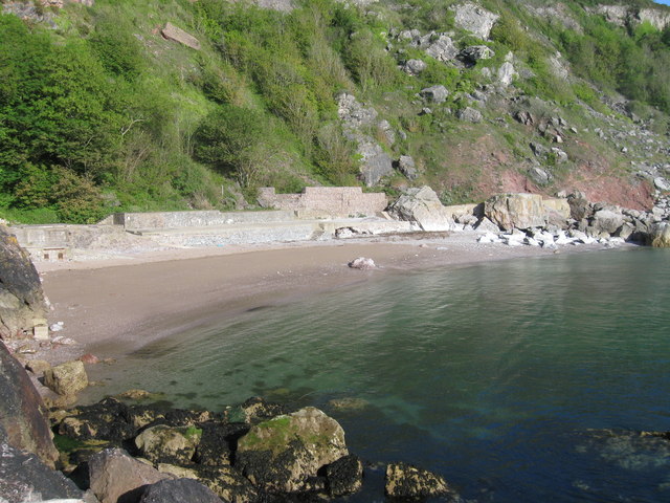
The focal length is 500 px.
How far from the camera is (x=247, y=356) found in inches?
373

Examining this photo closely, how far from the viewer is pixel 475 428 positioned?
6.54m

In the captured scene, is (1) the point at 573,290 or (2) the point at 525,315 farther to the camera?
(1) the point at 573,290

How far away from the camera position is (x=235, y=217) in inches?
982

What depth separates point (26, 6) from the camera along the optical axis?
28312 millimetres

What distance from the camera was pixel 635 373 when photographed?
8359 millimetres

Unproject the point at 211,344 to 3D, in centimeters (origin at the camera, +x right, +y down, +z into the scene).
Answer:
(-247, 186, 1016)

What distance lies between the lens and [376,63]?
148ft

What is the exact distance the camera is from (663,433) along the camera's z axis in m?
6.22

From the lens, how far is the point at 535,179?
132 feet

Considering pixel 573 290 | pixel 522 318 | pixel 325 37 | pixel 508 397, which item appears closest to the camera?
pixel 508 397

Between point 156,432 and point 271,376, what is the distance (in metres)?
3.10

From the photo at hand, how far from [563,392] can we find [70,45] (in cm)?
2647

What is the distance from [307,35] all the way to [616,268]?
114 feet

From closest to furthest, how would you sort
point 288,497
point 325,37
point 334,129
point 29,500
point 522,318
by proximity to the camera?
1. point 29,500
2. point 288,497
3. point 522,318
4. point 334,129
5. point 325,37

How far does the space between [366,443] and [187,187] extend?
22732 mm

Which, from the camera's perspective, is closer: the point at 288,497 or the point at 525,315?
the point at 288,497

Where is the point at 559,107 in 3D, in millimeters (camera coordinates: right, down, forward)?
(21097, -13524, 47438)

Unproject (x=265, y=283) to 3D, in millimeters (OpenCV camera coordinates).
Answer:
(-2144, 983, 15547)

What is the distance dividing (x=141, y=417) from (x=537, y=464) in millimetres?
4762

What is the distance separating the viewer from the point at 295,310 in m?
12.9

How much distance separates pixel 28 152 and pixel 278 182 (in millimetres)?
14237

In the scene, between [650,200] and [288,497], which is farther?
[650,200]
